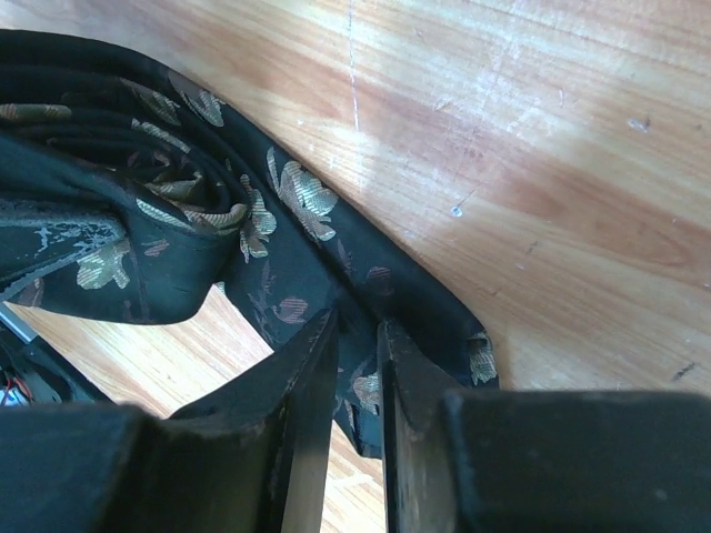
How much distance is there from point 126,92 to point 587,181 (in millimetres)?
135

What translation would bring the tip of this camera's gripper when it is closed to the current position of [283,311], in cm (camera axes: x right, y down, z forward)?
(-2.4, -0.2, 0.9)

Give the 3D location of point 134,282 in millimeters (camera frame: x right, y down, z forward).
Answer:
(-72, 5, 158)

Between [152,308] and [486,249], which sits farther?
[152,308]

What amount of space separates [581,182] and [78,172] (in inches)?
4.81

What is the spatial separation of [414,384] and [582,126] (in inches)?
2.50

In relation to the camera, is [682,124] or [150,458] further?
[682,124]

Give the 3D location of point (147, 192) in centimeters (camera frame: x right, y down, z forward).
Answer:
(-5.6, -2.0, 13.1)

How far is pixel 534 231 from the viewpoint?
11.2 centimetres

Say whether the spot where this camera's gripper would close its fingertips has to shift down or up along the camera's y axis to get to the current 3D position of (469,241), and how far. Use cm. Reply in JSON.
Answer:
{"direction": "up", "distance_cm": 2.4}

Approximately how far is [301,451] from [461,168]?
7.4cm

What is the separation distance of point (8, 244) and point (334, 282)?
0.286 feet

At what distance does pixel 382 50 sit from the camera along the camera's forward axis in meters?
0.115

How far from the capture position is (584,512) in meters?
0.028

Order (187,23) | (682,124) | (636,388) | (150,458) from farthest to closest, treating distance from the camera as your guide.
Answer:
(187,23), (636,388), (682,124), (150,458)

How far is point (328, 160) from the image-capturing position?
13.9 centimetres

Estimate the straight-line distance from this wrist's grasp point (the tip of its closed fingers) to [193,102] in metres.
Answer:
0.086

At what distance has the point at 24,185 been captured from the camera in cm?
12.4

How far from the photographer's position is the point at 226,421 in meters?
0.067

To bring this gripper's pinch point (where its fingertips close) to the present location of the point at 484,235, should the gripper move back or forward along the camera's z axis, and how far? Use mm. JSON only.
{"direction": "back", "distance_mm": 29}

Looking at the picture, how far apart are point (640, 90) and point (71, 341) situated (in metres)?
0.354

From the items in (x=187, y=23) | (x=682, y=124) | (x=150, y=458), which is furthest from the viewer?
(x=187, y=23)

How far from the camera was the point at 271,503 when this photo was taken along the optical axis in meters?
0.067

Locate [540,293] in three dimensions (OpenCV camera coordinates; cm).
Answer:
(4.7, 0.7, 11.8)

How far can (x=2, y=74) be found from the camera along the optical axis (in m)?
0.128

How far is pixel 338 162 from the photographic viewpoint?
0.450 ft
